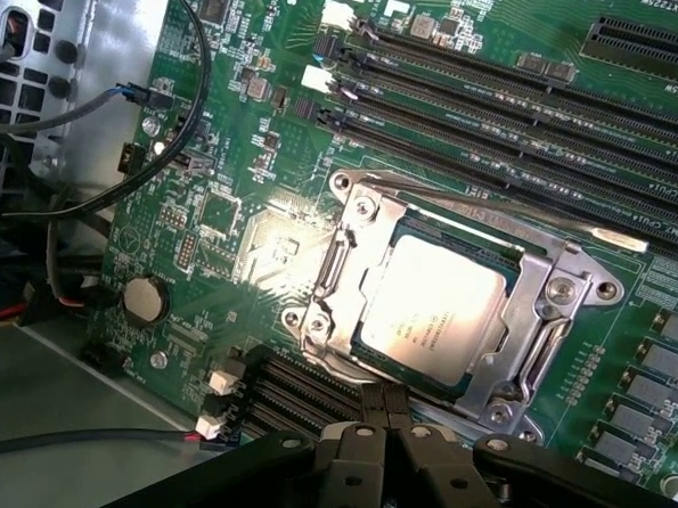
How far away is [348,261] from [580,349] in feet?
0.266

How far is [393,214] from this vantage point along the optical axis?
5.89 inches

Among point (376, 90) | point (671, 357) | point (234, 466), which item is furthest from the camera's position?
point (376, 90)

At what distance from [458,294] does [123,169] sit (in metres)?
0.146

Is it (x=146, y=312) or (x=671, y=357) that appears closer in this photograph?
(x=671, y=357)

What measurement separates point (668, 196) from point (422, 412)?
0.332 feet

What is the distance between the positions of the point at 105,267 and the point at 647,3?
0.224m

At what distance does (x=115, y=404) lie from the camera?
19.1 centimetres

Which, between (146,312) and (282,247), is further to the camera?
(146,312)

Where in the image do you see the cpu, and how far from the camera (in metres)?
(429, 306), 0.148 metres

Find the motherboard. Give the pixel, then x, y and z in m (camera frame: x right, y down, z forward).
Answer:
[229, 155], at (-0.043, -0.039, 0.178)

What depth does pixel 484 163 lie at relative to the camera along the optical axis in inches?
5.66

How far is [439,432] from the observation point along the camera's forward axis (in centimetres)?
11.2

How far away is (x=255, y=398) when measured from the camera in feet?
0.585

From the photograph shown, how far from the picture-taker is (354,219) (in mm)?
156

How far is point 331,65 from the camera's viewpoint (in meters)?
0.146

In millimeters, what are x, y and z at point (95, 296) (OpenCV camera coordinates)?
(-106, 19, 195)

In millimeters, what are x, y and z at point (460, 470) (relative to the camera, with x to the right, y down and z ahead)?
(24, 43, 87)

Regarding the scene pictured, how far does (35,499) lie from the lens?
139 millimetres
